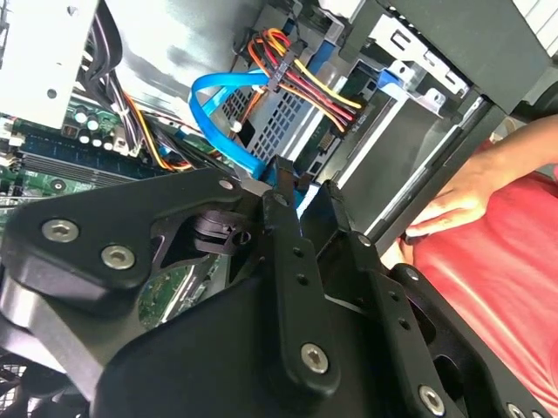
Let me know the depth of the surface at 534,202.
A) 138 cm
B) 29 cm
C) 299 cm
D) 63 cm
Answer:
D)
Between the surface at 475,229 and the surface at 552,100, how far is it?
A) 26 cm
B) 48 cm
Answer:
A)
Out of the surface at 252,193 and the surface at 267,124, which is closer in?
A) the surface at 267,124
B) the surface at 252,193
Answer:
B)
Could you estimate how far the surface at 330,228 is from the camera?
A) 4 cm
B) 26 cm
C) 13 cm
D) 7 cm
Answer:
C)
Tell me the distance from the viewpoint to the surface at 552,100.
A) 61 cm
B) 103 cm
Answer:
A)
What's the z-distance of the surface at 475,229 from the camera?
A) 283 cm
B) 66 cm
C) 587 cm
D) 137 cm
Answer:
B)
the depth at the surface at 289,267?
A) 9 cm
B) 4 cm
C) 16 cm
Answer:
A)
